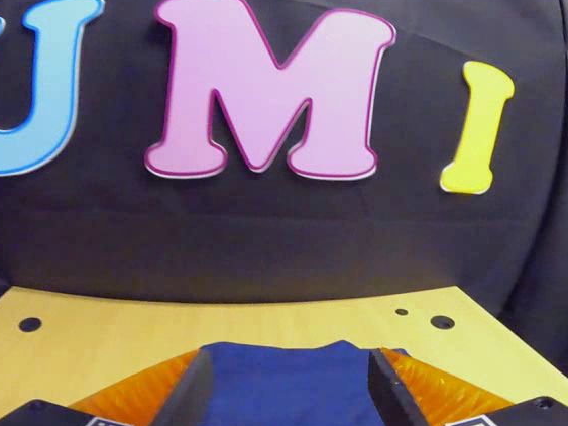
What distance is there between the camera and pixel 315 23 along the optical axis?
0.40m

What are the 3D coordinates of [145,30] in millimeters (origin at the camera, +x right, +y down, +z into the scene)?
(-196, -288, 355)

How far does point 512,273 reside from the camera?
75.1cm

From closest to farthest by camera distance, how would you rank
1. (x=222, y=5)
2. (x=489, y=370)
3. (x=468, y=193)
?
(x=222, y=5) → (x=489, y=370) → (x=468, y=193)

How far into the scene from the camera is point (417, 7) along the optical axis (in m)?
0.42

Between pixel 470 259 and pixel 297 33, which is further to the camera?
pixel 470 259

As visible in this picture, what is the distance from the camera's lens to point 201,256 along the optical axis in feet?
1.81

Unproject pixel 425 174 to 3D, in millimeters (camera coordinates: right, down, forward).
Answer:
(257, -80, 544)

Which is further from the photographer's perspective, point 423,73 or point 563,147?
point 563,147

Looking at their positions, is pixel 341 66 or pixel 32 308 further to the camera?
pixel 32 308

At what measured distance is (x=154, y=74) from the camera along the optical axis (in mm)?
385

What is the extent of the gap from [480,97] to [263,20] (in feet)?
1.44

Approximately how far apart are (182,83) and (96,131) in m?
0.15

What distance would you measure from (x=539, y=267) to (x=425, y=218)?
49.9 centimetres

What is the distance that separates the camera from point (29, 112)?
0.35 m

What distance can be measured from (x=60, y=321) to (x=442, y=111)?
87.8 cm

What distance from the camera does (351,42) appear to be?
1.381 feet

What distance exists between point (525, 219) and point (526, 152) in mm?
205

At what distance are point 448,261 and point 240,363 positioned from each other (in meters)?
0.51

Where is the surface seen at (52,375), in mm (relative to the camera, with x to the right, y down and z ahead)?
(-388, 307, 370)

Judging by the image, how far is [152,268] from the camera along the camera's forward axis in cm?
55.4

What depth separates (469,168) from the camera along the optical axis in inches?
22.15

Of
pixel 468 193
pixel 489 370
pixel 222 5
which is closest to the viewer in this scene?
pixel 222 5
